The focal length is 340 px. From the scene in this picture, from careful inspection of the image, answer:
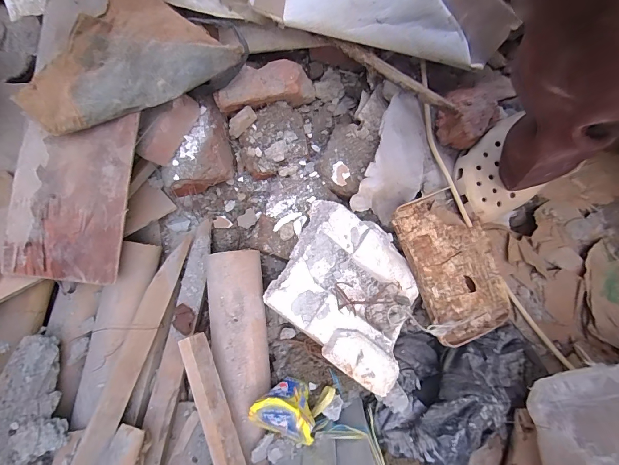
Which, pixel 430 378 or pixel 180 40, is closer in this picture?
pixel 180 40

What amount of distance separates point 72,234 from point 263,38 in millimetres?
366

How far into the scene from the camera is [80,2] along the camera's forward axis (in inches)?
15.08

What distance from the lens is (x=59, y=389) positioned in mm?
398

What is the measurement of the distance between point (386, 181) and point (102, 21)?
14.81 inches

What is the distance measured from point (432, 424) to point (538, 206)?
351 millimetres

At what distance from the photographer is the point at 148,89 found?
38.1 cm

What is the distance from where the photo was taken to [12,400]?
0.362 metres

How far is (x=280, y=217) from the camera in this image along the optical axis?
1.526 ft

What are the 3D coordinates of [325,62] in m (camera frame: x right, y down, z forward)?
(0.025, -0.268, 0.541)

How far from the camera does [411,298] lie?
44.8cm

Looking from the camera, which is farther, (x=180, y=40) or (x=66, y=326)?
(x=66, y=326)

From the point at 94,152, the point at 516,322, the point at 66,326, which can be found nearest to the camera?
the point at 94,152

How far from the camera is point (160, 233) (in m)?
0.508

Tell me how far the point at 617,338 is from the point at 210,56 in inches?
25.60

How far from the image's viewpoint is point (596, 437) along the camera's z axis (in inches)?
13.69

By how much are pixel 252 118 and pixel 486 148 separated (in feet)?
1.098

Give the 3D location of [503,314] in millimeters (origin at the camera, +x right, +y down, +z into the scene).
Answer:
(266, 112, 482)

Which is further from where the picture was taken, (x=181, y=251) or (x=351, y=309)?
(x=181, y=251)

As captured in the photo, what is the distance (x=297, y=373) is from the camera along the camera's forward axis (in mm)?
445

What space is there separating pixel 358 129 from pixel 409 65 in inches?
5.09

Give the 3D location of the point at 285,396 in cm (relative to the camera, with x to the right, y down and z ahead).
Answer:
(-2.8, 18.8, 39.5)

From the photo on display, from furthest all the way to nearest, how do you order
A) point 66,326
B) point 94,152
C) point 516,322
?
point 516,322 > point 66,326 > point 94,152
